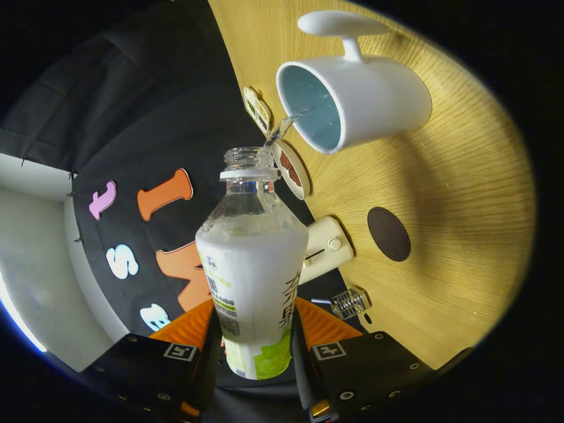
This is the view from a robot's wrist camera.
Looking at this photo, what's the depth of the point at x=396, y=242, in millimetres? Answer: 224
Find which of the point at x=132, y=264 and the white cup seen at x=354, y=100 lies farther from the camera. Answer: point at x=132, y=264
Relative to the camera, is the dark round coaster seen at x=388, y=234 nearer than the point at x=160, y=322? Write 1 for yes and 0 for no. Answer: 1
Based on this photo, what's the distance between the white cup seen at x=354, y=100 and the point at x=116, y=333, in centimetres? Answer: 166
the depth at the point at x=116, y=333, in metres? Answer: 0.67
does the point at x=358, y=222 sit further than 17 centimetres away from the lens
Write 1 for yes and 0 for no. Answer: 1
